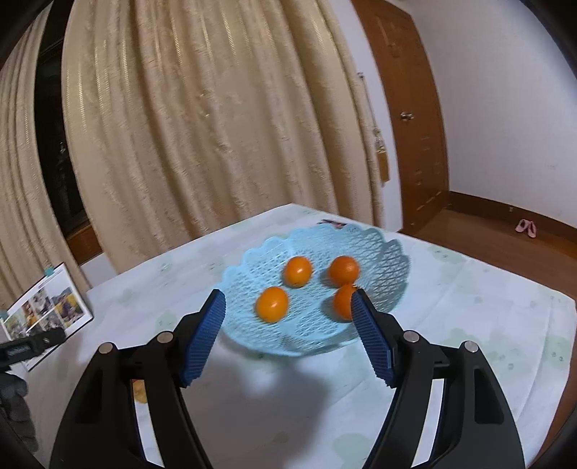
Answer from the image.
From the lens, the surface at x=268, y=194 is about 87.5 centimetres away.
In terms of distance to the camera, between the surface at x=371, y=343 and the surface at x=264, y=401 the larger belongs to the surface at x=264, y=401.
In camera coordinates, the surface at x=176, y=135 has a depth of 64.0 centimetres.
